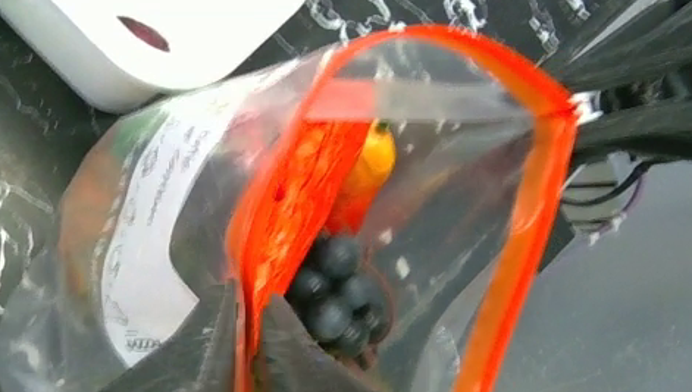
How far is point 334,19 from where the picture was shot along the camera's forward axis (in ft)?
1.71

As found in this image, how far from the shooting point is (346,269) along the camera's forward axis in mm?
250

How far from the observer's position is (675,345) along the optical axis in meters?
0.68

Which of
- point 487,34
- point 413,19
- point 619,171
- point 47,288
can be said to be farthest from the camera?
point 619,171

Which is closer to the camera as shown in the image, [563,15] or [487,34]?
[487,34]

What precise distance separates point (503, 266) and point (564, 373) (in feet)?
1.39

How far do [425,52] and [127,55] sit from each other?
0.15m

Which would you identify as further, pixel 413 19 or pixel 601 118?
pixel 413 19

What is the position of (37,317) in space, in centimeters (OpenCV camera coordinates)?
(-18.6, 7.4, 35.9)

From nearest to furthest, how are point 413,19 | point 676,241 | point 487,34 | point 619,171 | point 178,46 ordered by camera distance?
point 178,46, point 413,19, point 487,34, point 619,171, point 676,241

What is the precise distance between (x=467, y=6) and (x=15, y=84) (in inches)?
15.86

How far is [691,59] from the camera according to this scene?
0.670 ft

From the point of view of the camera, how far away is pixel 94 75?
0.33 meters

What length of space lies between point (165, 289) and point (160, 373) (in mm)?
77

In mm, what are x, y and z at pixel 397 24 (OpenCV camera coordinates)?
(41, -146, 557)

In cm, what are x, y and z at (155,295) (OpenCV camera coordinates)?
(-5.3, 2.8, 16.9)

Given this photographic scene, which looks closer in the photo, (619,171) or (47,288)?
(47,288)

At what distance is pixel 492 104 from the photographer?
0.701ft

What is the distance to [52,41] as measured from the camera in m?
0.34

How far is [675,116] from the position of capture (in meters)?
0.20

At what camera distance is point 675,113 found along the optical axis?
0.20 m

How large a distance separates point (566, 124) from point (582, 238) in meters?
0.45
